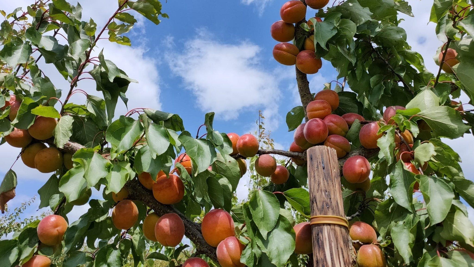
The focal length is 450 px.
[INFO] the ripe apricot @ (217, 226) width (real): 5.0 centimetres.
